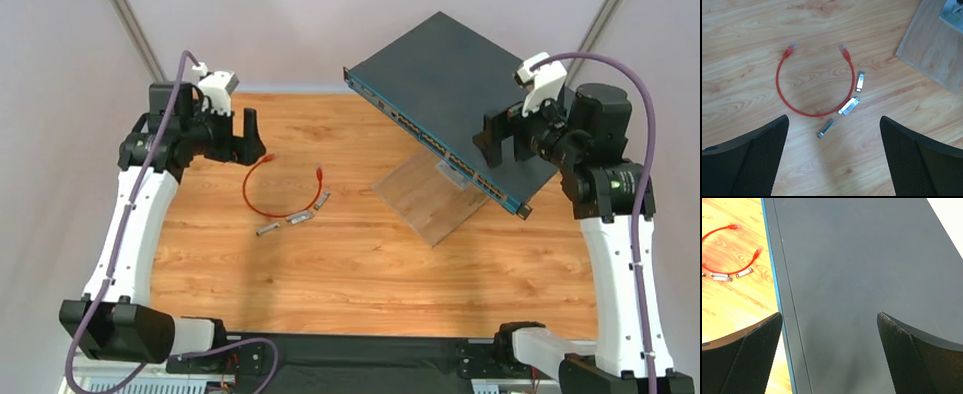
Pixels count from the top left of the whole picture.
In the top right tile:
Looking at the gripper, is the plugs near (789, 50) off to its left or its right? left
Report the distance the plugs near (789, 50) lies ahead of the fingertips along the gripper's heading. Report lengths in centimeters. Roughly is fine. about 27 centimeters
